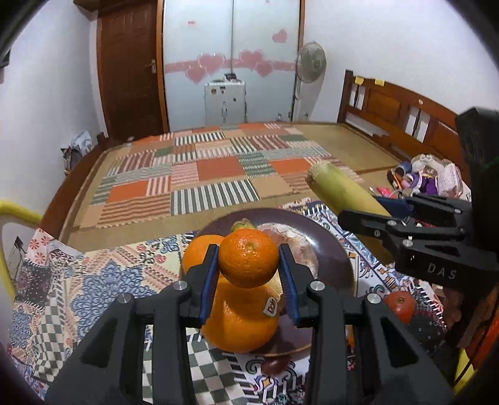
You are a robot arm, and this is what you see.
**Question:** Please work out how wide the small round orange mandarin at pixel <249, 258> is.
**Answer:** Roughly 0.035 m.

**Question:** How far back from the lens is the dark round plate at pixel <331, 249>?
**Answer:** Roughly 0.221 m.

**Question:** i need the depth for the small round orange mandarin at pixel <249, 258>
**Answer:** Roughly 0.099 m.

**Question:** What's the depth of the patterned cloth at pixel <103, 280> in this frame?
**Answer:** Roughly 0.190 m.

